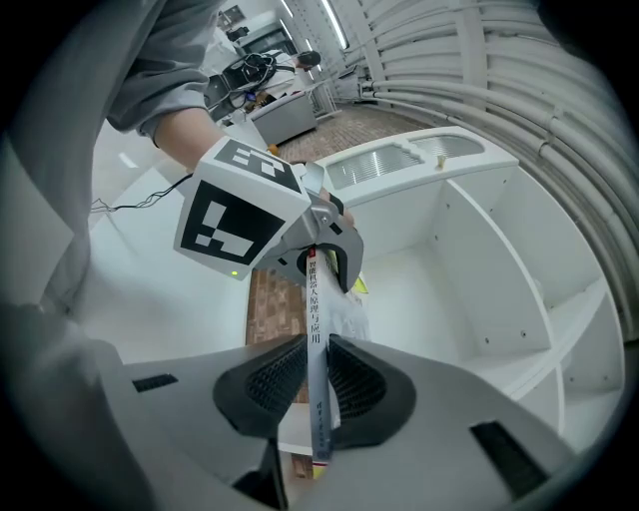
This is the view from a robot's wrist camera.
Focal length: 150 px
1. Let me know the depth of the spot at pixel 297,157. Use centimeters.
147.7 cm
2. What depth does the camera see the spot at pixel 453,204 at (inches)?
11.0 in
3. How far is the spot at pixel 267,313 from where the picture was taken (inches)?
25.5 in
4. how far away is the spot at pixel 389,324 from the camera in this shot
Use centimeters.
39.6 cm
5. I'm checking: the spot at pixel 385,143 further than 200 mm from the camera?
yes
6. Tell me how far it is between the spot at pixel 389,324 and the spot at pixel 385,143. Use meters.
0.583 m
